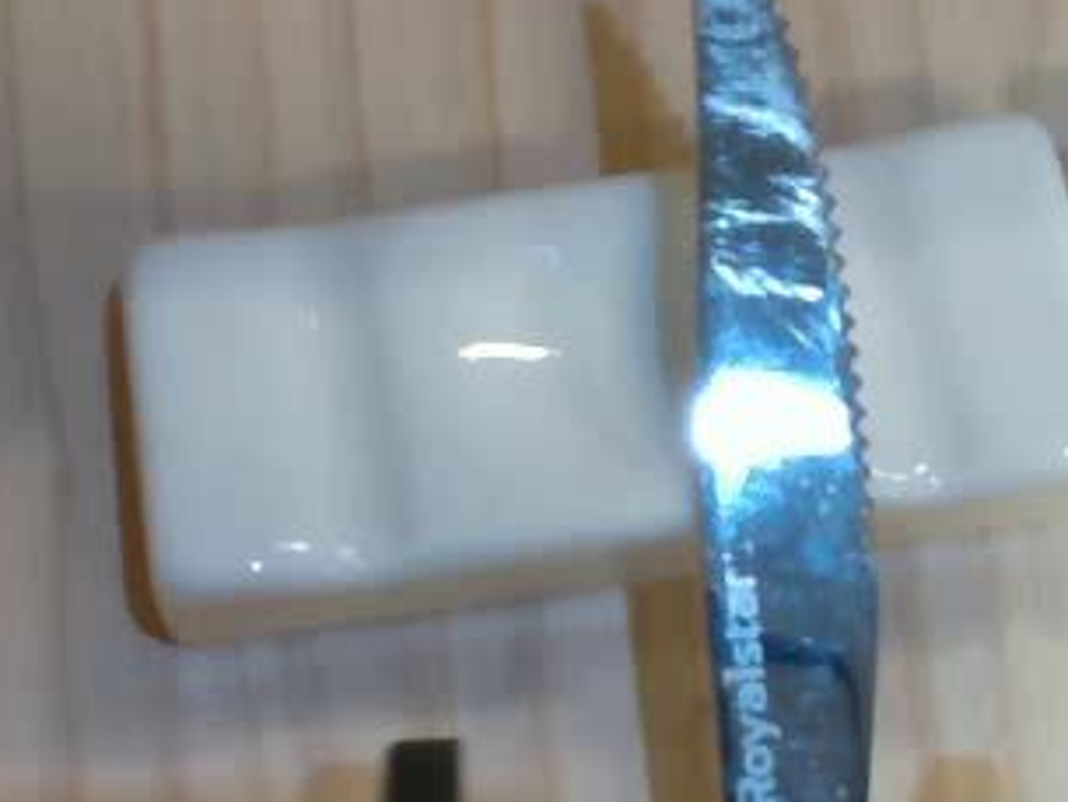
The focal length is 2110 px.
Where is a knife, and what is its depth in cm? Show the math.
Location: (772, 401)
Opposite edges: (702, 531), (866, 517)
Span in pixels = sqrt((866 - 702)^2 + (531 - 517)^2) = 165 px
Actual span ≈ 1.7 cm
Distance = focal length * actual span / span in pixels = 2110 * 1.7 / 165 = 21.7 cm
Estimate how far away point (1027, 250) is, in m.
0.229
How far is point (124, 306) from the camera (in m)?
0.231
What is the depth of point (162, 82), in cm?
25.3
